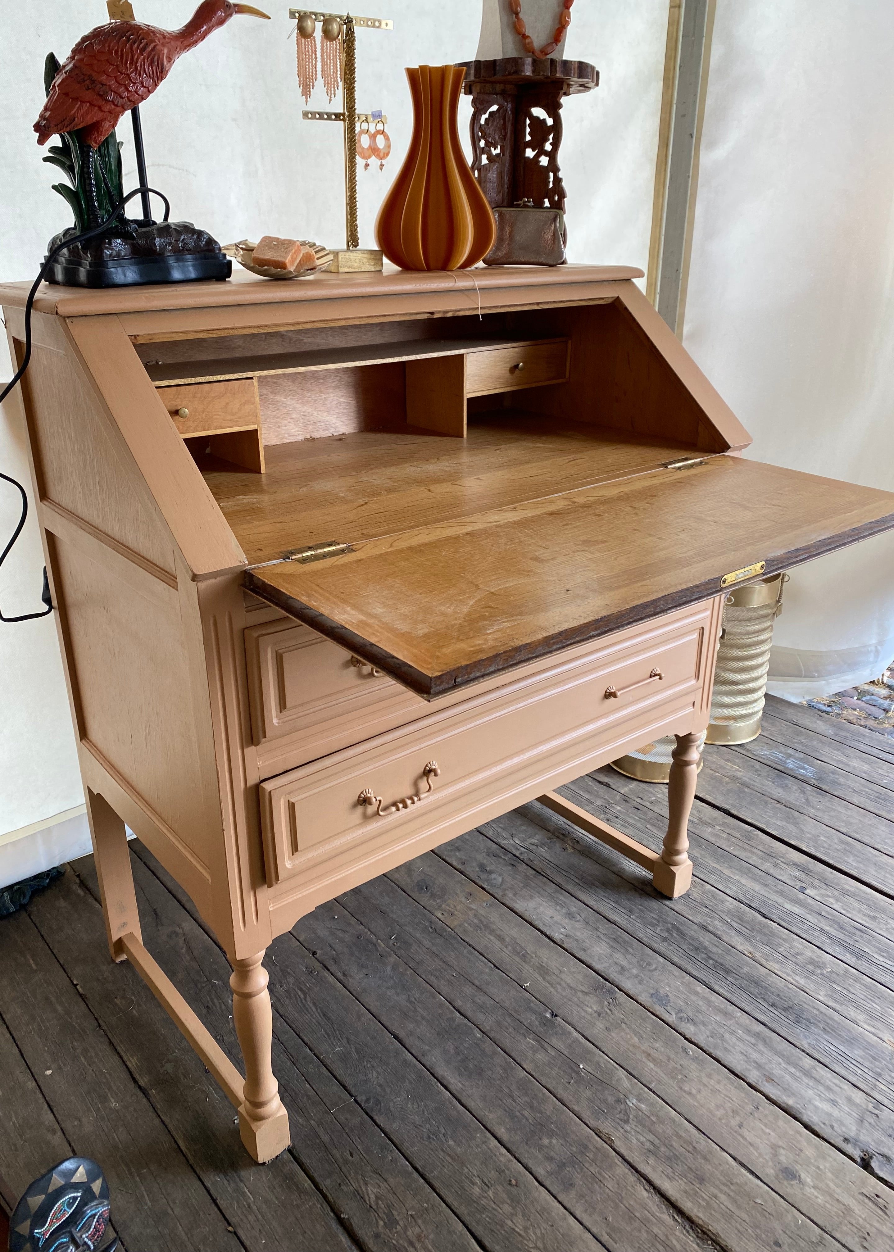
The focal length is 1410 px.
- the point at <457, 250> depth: 1.7 m
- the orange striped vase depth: 1.7 m
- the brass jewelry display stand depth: 1.7 m
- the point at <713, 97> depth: 2.4 m
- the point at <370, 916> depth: 2.0 m
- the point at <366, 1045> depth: 1.8 m
